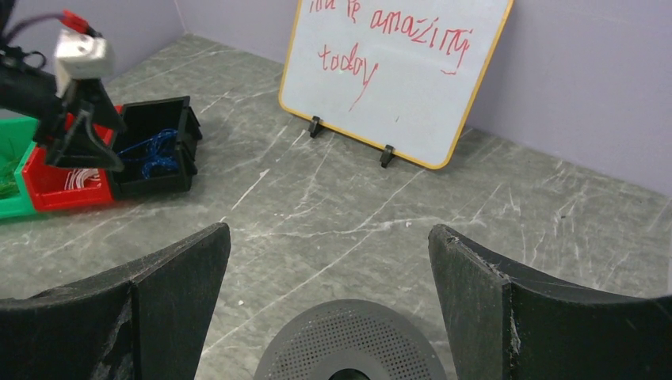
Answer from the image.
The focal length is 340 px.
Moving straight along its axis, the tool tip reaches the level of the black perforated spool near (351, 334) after 37 millimeters.
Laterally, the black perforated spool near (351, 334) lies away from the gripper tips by 16 millimeters right.
